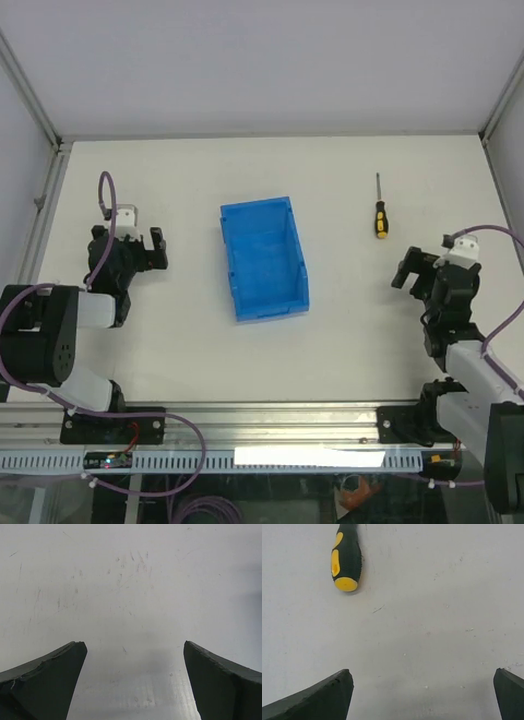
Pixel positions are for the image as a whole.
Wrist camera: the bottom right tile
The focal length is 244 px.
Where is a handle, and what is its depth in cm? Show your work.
Location: (345, 551)
Edge pixels: (331, 550), (360, 550)
Size in pixels = 360 − 331 = 29 px
Real size ≈ 2.8 cm
Distance = focal length × real size / size in pixels = 244 × 2.8 / 29 = 23.6 cm
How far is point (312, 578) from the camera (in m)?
0.262
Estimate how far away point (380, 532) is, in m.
0.268
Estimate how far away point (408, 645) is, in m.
0.221
